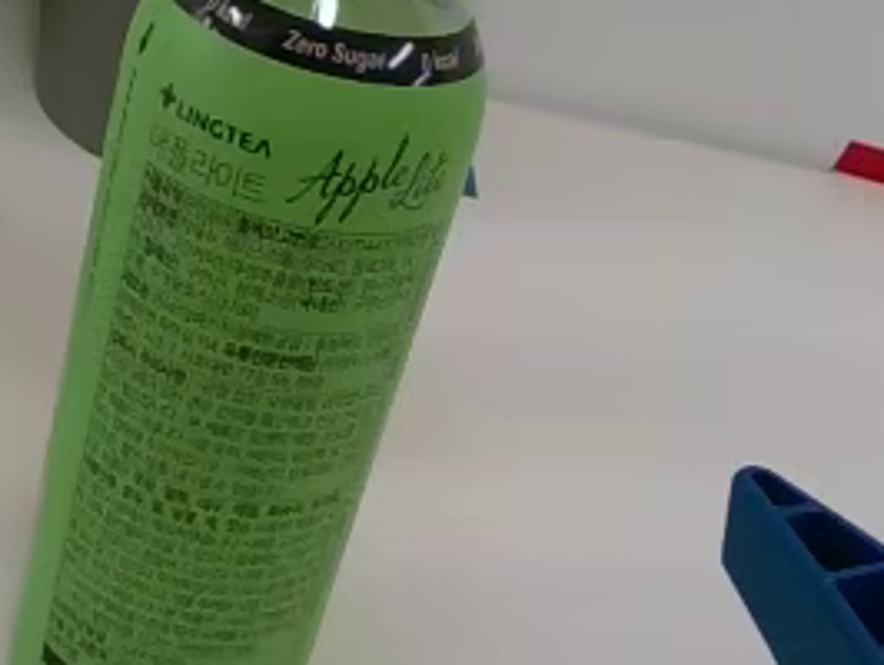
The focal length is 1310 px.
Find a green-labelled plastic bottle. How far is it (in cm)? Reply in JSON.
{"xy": [280, 304], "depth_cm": 20.9}
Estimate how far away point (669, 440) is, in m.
0.426
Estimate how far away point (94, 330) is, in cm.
22.9
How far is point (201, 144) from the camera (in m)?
0.202
